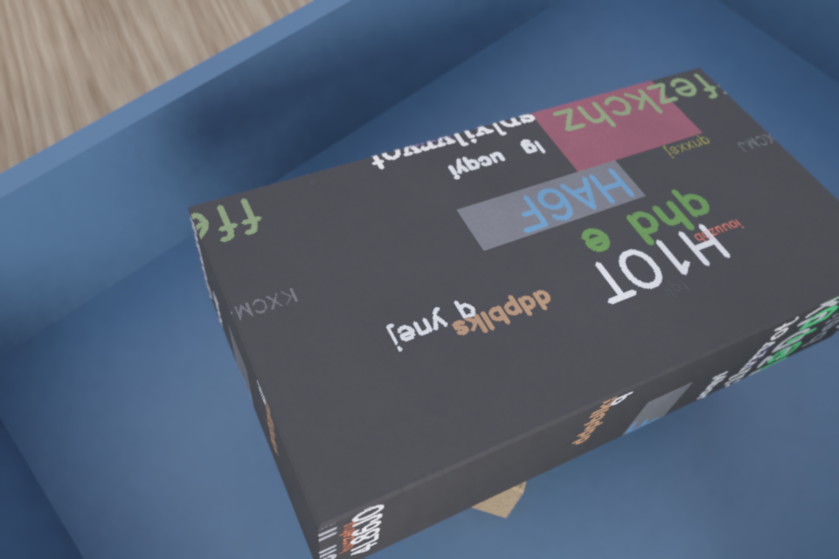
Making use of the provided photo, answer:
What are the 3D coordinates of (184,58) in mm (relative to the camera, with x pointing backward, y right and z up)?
(-356, -116, 109)

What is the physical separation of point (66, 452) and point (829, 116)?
1.177ft

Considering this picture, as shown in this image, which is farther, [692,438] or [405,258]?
[692,438]

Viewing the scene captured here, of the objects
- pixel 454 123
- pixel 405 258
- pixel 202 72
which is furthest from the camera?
pixel 454 123

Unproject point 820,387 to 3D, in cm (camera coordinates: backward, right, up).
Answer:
(-27.6, 15.4, -4.1)

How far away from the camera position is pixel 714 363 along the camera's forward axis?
18.9 centimetres

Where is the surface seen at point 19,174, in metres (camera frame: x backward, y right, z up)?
(-0.231, -0.128, 0.034)

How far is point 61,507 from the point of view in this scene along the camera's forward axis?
0.828 ft

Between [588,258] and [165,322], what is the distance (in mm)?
175

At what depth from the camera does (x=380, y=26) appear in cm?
29.2

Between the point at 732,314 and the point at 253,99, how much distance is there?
7.25 inches

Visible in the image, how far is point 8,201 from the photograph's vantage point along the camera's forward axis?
0.753 ft

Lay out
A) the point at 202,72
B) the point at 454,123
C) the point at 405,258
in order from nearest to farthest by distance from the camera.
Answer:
1. the point at 405,258
2. the point at 202,72
3. the point at 454,123

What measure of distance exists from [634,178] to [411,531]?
11.8 cm

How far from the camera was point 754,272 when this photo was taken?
19.5cm

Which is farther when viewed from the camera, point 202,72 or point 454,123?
point 454,123

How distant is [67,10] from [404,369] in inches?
12.32

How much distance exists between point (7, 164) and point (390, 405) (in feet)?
0.837

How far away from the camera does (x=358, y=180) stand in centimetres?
20.1

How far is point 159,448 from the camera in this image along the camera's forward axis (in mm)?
262

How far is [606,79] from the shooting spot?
0.349 metres

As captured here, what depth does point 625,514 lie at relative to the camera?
9.98 inches
